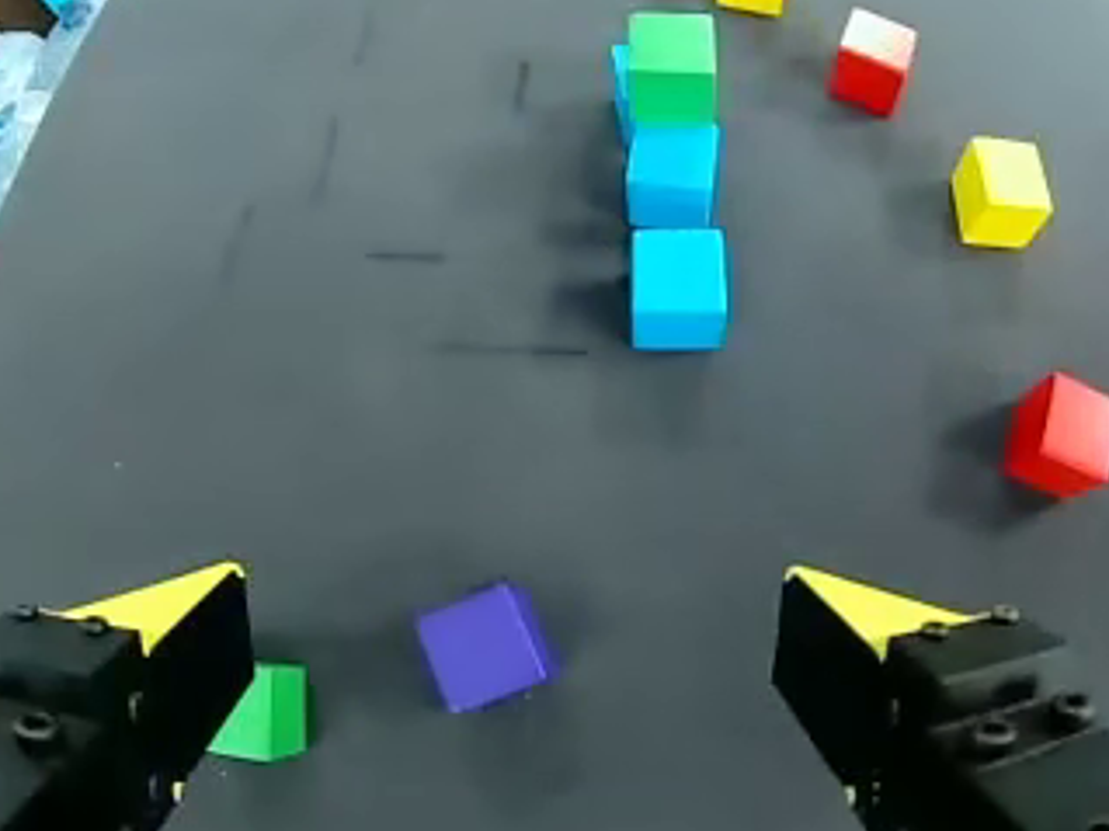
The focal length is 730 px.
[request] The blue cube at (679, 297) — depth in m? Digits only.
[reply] 0.224
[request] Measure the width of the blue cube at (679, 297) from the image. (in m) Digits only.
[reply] 0.029
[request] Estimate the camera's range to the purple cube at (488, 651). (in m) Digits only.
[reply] 0.188
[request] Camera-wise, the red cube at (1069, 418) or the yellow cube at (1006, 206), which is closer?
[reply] red cube
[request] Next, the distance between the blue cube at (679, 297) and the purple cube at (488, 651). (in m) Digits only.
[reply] 0.121
